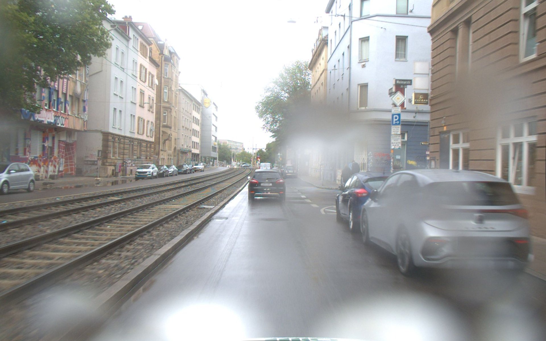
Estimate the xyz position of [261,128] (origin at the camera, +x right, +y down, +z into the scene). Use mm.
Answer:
(-2566, -6094, 74701)

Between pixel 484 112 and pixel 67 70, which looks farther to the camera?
pixel 67 70

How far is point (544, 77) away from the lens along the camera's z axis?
10.4 meters

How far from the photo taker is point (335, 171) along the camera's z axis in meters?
41.6

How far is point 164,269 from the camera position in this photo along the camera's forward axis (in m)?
7.21

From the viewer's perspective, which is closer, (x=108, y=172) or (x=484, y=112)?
(x=484, y=112)

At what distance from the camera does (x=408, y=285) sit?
628 cm

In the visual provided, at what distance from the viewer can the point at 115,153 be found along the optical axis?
5016cm

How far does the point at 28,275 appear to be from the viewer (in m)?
6.54

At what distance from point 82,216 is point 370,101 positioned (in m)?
24.3

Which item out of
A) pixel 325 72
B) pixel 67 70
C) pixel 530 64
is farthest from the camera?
pixel 325 72

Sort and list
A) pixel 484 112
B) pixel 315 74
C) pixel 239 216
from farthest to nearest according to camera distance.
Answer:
pixel 315 74 → pixel 239 216 → pixel 484 112

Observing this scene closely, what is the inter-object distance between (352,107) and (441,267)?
29.2m

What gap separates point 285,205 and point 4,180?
14018 millimetres

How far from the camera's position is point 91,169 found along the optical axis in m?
47.9

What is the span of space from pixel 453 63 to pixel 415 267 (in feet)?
37.4

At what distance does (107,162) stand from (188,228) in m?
40.1

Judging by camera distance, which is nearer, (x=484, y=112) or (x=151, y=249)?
(x=151, y=249)

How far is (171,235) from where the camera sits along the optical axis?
10143mm

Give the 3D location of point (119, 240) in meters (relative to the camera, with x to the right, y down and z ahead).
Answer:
(-3.37, 1.48, 9.78)

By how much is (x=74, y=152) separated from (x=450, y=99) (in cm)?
3859

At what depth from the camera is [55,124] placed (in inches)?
1495

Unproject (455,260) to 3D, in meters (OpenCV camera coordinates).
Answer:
(2.41, 1.20, 6.20)
